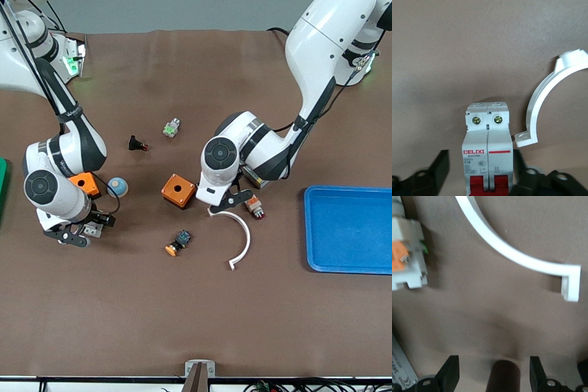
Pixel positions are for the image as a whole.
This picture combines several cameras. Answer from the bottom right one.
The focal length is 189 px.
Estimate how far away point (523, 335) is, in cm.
16.6
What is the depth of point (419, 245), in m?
0.139
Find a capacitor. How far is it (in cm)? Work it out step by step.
Position in the image: (503, 383)
Edge pixels: (487, 387), (520, 388)
Apparent size = √((520 - 487)² + (388 - 387)²) = 33 px
Physical size ≈ 2.6 cm
Depth = focal length · physical size / apparent size = 189 · 2.6 / 33 = 14.9 cm
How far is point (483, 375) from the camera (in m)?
0.184
